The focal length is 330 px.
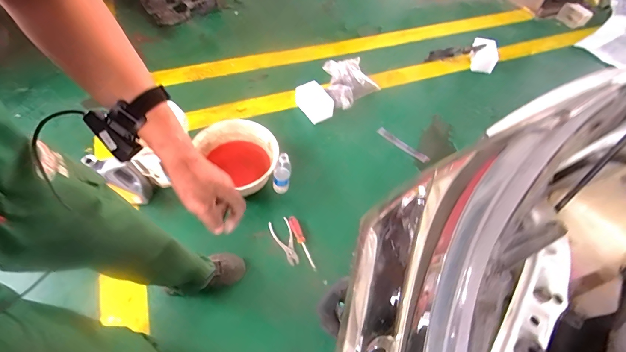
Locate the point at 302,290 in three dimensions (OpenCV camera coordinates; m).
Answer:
(-0.034, 0.392, 1.128)

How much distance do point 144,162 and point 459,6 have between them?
2.04 metres

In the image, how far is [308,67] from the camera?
1.72 m

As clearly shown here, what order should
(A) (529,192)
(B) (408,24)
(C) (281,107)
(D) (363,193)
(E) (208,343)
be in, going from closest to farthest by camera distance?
(A) (529,192) < (E) (208,343) < (D) (363,193) < (C) (281,107) < (B) (408,24)

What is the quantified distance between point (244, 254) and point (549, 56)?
1.85 m

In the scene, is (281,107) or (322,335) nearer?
(322,335)

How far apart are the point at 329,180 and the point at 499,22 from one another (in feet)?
4.77

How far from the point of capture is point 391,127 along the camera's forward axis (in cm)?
157.4

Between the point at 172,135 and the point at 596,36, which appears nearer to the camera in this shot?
the point at 172,135

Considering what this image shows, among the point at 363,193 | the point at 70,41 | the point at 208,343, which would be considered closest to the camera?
the point at 70,41

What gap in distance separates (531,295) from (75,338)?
0.73m

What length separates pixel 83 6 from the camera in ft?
1.10

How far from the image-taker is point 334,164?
144.1 cm

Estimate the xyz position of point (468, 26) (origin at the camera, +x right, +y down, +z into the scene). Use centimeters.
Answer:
(93.9, -90.5, 198.6)

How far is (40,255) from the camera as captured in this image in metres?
0.55

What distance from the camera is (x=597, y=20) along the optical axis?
1852mm

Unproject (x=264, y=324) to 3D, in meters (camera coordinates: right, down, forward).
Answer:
(-0.158, 0.482, 1.063)

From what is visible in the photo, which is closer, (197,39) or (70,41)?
(70,41)

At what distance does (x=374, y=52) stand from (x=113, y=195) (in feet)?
5.25

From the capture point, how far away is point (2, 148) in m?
0.47

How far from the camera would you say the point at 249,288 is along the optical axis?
3.708 feet

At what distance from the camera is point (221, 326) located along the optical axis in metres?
1.04

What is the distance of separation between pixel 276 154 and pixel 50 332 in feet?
2.92
